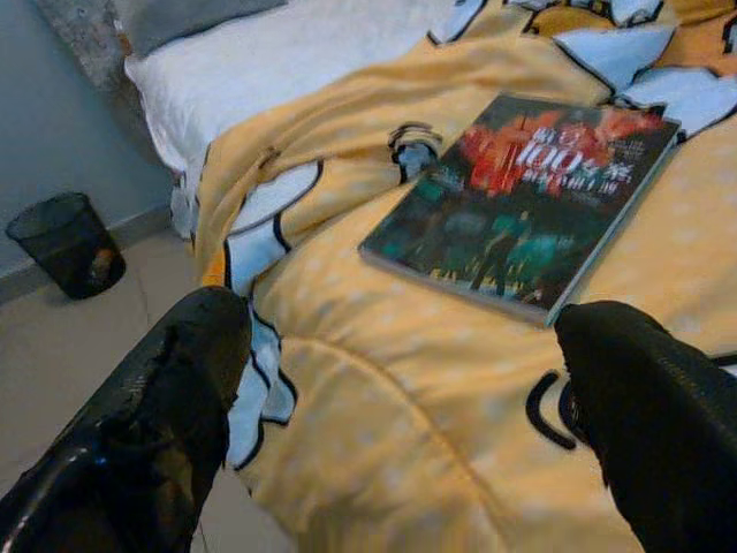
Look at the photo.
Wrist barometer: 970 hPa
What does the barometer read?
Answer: 970 hPa
Report the depth difference of the book seen at (524, 196) with respect to the spot at pixel (424, 418). Give it in centimetres. Round it. Reply in plain English.
Answer: It's 7cm farther away.
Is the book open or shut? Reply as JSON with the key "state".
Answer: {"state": "shut"}
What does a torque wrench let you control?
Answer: How tightly a bolt is turned
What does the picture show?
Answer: A robot gripper's two black fingers are over a bed with a yellow patterned blanket and a book on it, with a dark bin on the floor nearby.
What is the depth value of the spot at pixel (408, 30)? Give it in centimetres. Round it. Reply in plain English.
Answer: Approximately 78cm.
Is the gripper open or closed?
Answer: The gripper is open.
